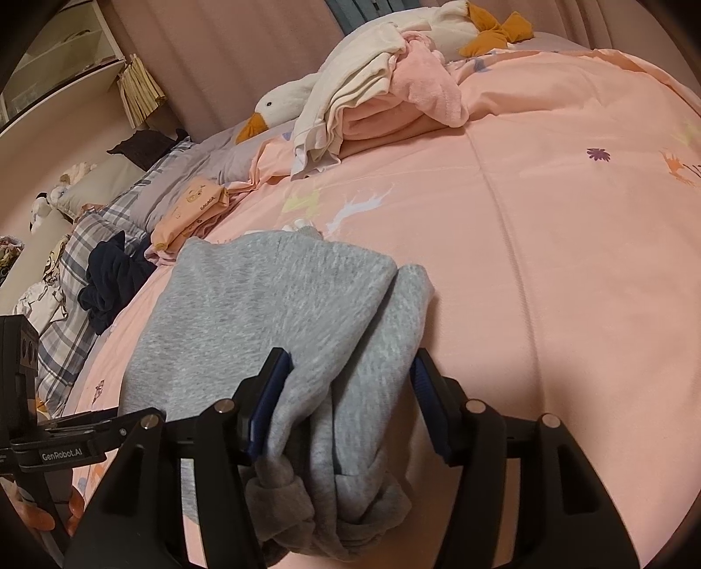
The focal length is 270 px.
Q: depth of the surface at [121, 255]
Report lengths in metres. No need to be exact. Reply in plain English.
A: It's 0.43 meters away.
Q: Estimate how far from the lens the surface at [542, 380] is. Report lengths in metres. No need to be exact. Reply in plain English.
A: Estimated at 0.09 meters.
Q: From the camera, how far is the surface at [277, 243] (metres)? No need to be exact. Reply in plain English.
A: Approximately 0.17 meters.
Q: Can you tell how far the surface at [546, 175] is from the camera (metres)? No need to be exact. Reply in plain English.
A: About 0.17 meters from the camera.
